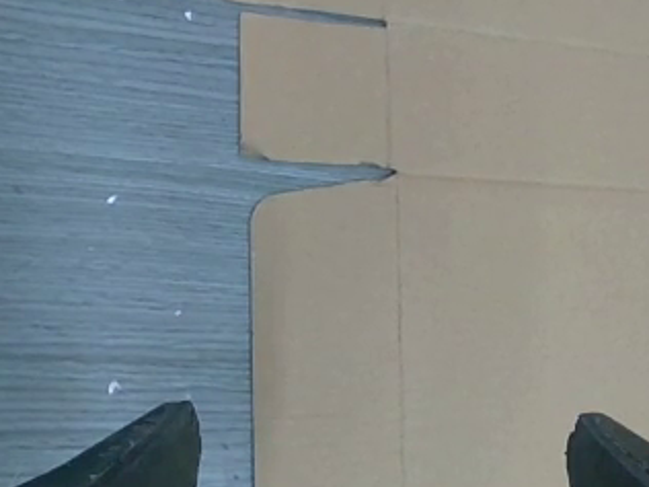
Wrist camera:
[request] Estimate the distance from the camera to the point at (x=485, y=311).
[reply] 32.6 centimetres or so.
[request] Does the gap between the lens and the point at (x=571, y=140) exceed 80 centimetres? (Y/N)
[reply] N
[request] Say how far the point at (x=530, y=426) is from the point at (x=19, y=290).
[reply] That's roughly 20.4 centimetres.
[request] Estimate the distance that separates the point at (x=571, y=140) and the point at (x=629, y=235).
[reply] I get 5.0 centimetres.
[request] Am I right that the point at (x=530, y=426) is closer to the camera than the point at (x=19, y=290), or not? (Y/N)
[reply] N
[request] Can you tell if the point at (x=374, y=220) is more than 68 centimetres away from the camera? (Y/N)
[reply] N
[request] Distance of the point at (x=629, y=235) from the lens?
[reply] I'd say 34.9 centimetres.
